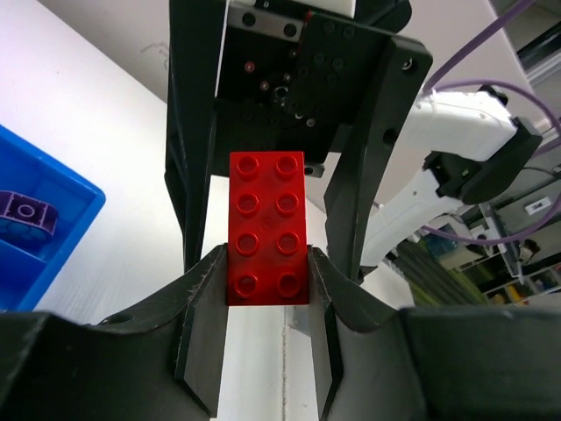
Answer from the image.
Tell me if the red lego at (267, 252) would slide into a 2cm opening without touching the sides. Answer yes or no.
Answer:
no
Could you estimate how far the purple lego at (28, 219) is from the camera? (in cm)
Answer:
It's roughly 33.8cm from the lens.
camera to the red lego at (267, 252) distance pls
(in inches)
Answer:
Its depth is about 5.4in.
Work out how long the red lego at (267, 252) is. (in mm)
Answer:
I'd put the red lego at (267, 252) at 63mm.
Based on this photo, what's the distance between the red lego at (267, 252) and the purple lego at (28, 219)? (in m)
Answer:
About 0.320m.
